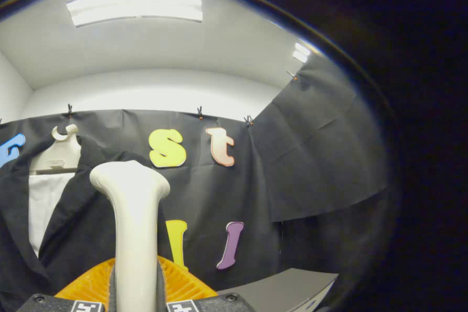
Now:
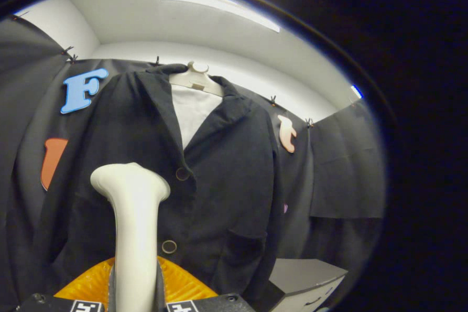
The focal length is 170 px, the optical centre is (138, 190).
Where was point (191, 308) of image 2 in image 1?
on the gripper
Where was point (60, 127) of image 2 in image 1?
out of view
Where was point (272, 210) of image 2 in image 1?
hidden
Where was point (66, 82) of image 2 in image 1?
out of view
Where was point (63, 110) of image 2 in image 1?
out of view
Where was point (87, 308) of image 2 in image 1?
on the gripper
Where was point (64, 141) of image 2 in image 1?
hidden
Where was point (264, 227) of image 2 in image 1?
hidden
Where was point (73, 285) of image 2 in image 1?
on the gripper
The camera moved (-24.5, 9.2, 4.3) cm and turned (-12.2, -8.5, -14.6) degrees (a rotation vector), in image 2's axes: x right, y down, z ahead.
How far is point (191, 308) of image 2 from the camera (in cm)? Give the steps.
In image 1: it moves with the camera, so can't triangulate
Estimated depth ≈ 5.7 cm
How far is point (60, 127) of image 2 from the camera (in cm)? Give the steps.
In image 1: out of view, so can't triangulate
Estimated depth ≈ 68.7 cm
